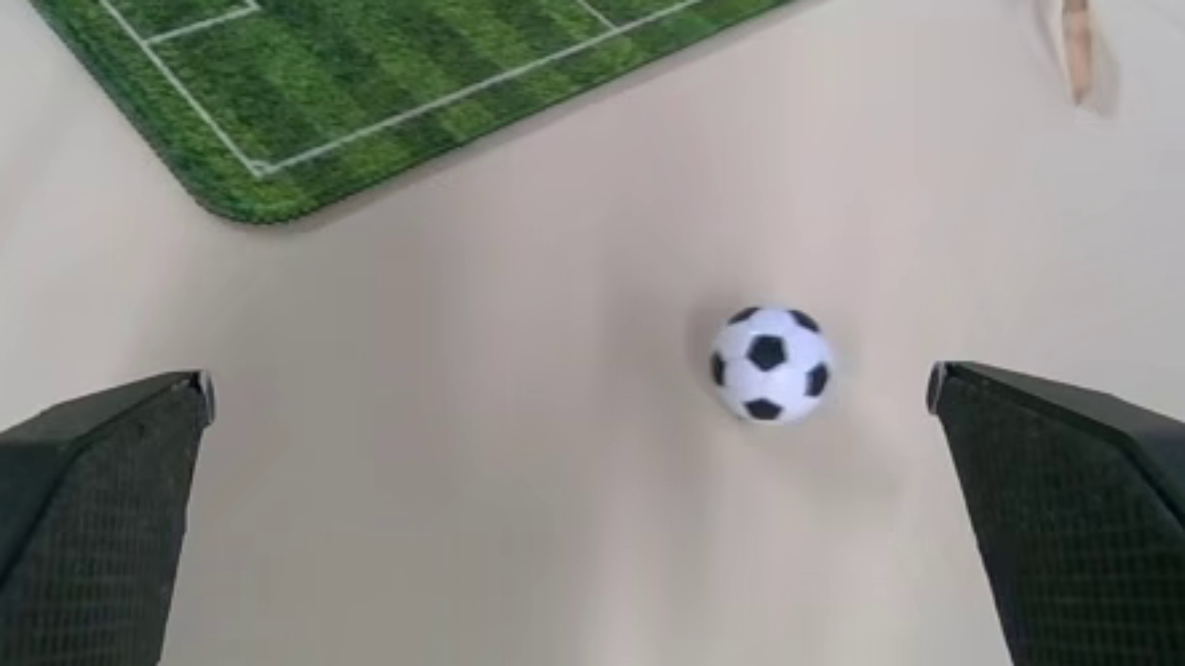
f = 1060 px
- the soccer ball grip opening (cm): 2
- the soccer ball z distance from camera (cm): 18
